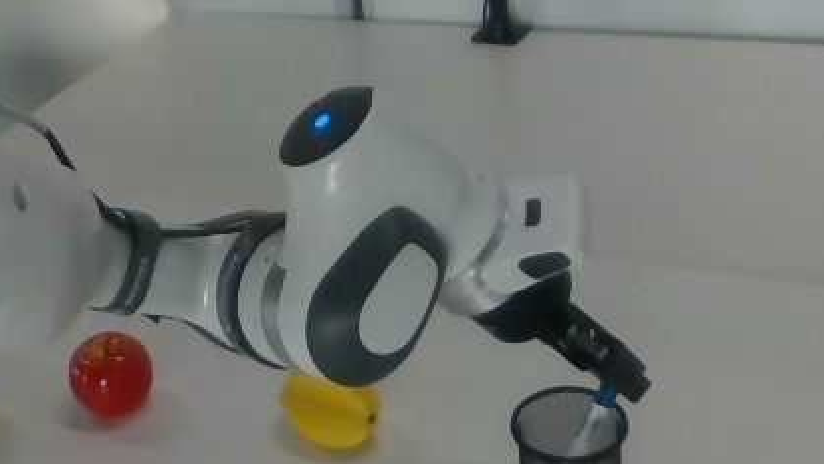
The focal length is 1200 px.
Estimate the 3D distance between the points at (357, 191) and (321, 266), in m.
0.050
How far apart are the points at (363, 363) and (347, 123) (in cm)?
14.3
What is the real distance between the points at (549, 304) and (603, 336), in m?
0.072
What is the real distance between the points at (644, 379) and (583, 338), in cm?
9.7
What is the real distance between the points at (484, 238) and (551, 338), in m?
0.133
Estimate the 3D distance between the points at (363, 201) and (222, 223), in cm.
13.7
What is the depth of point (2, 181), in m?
0.569
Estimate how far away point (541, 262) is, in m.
0.777
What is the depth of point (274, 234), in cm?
77.0
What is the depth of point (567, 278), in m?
0.844
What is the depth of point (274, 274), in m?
0.739
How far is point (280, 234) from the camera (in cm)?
76.7
